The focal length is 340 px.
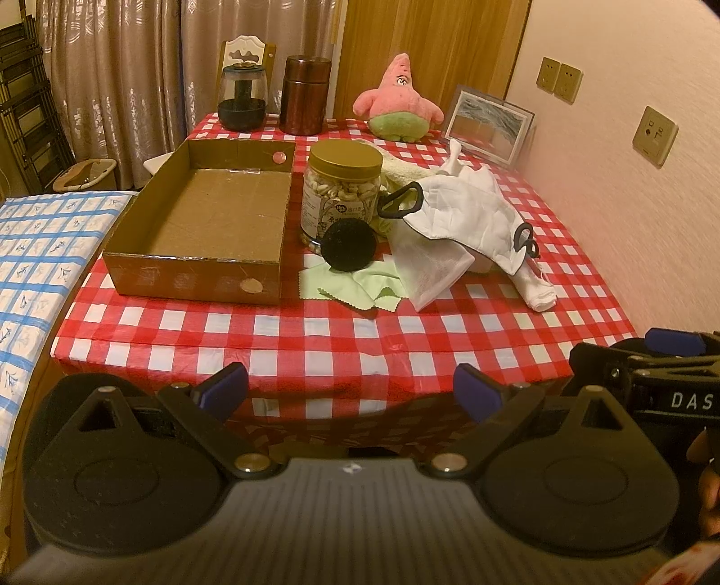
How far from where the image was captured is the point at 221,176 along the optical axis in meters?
0.56

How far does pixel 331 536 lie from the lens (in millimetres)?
41

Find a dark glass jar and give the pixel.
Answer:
[241, 96]

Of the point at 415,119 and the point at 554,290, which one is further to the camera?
the point at 415,119

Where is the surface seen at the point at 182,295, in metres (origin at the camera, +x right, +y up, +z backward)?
(-0.193, -0.013, -0.350)

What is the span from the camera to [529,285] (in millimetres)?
424

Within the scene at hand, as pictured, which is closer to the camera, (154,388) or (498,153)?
(154,388)

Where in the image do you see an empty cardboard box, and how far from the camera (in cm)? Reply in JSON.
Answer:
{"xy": [211, 225], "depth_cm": 45.7}

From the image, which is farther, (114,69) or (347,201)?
(114,69)

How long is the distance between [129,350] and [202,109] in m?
1.70

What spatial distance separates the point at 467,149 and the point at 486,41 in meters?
0.35

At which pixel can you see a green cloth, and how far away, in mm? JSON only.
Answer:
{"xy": [346, 285], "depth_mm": 398}

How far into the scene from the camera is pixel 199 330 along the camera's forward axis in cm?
33.1

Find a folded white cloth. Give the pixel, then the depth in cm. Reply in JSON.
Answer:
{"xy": [535, 288], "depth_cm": 42.1}

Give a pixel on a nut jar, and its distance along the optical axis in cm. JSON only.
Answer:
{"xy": [344, 189], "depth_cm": 39.0}

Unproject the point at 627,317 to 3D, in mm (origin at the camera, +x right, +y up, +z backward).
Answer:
(491, -58, -447)

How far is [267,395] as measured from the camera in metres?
0.31

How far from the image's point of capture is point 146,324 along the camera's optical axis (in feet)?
1.05

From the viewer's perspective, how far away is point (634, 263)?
43.3 centimetres

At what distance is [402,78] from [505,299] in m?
0.64

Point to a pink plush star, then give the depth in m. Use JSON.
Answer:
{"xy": [398, 103], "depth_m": 0.709}

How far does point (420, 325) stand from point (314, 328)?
122 millimetres

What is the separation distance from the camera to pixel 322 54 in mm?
1382
